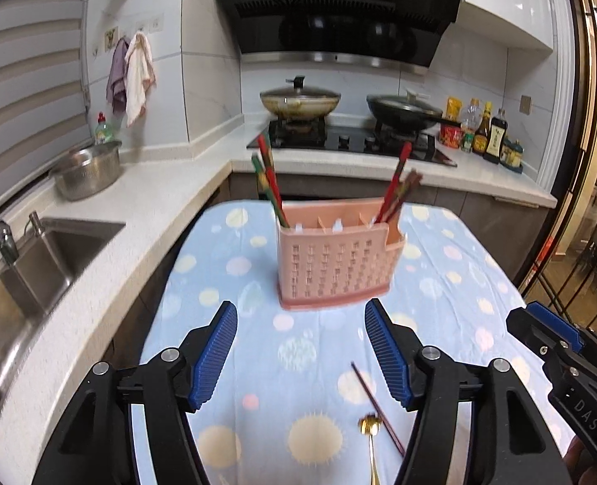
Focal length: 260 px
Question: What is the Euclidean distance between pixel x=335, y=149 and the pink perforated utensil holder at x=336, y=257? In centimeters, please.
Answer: approximately 58.7 centimeters

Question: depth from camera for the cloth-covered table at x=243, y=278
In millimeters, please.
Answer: approximately 424 millimeters

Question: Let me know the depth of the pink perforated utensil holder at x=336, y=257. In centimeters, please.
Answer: approximately 32.5 centimeters

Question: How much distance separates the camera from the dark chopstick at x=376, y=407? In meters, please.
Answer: approximately 0.252 meters

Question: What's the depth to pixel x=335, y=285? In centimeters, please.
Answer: approximately 36.2 centimeters

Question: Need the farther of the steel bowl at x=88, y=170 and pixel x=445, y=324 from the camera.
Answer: the steel bowl at x=88, y=170

